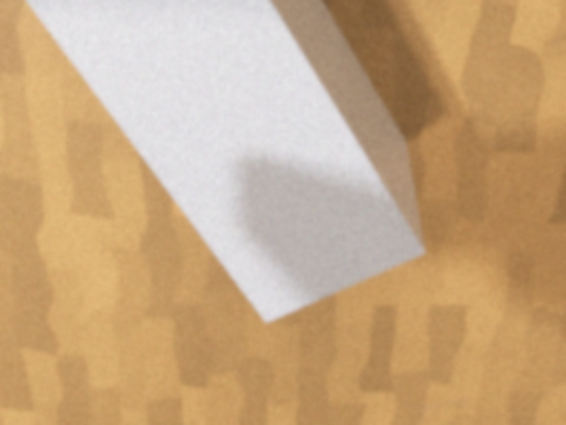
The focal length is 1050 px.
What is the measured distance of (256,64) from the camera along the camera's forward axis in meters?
0.198

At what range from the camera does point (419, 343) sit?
0.298 meters

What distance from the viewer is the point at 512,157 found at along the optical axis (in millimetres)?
263

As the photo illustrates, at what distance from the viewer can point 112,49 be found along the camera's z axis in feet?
0.647

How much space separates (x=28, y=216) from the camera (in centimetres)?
27.5

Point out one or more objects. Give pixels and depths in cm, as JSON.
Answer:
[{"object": "block", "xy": [205, 39], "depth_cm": 19.6}]
